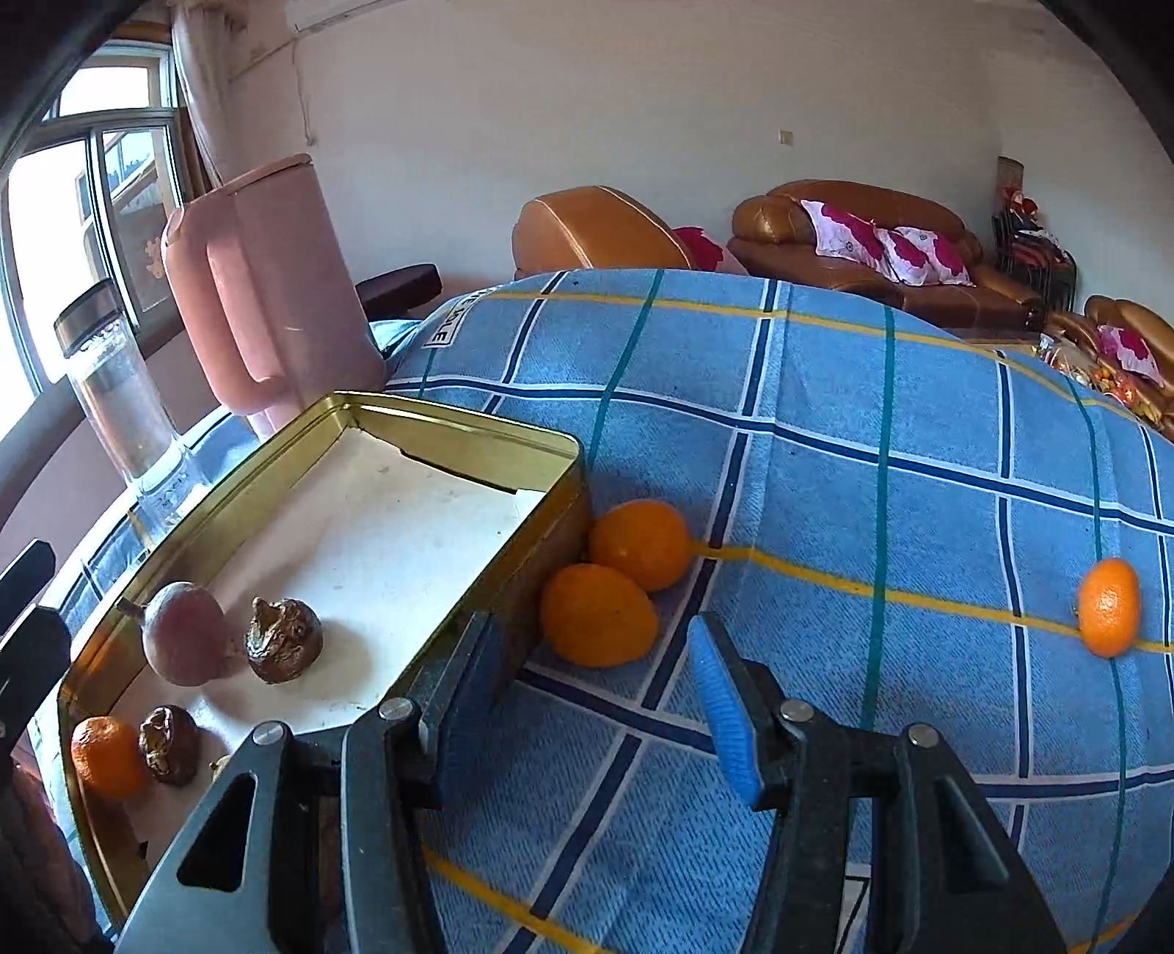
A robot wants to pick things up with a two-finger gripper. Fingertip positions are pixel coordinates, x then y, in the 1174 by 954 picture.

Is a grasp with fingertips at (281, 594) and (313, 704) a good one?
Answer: Yes

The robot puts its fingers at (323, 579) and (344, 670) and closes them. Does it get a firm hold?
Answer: No

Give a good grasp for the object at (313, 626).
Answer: [[260, 704], [316, 592]]

